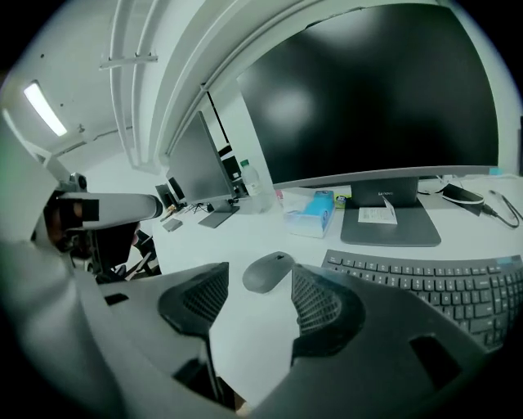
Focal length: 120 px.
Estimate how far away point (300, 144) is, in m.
0.236
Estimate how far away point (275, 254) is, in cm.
25.2
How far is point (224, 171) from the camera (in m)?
0.398
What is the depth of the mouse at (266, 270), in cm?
22.5
